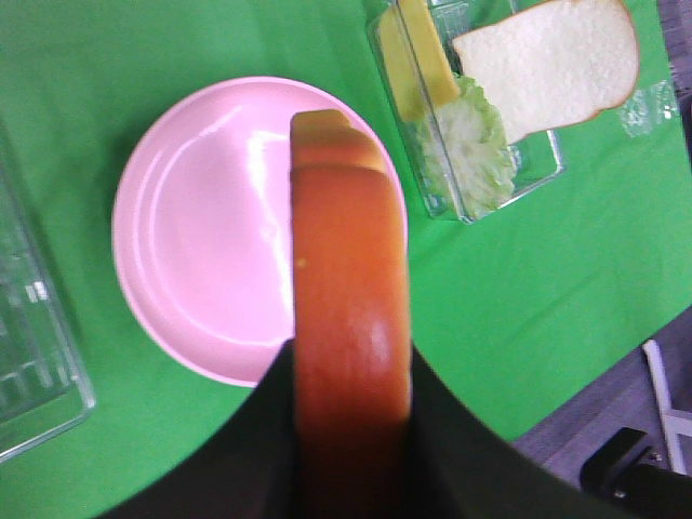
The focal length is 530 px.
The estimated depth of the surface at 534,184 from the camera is 0.47 m.
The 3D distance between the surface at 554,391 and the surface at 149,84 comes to 0.47 m.
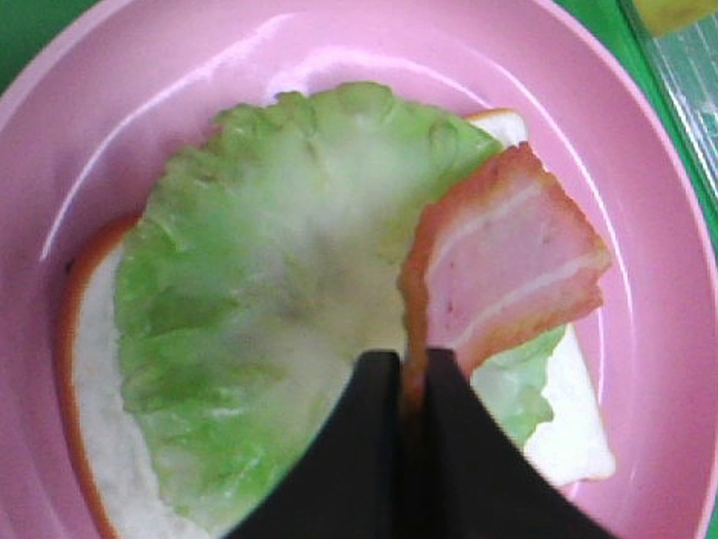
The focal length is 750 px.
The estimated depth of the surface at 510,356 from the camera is 0.20 m.
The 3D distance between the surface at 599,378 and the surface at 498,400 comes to 0.05 m.
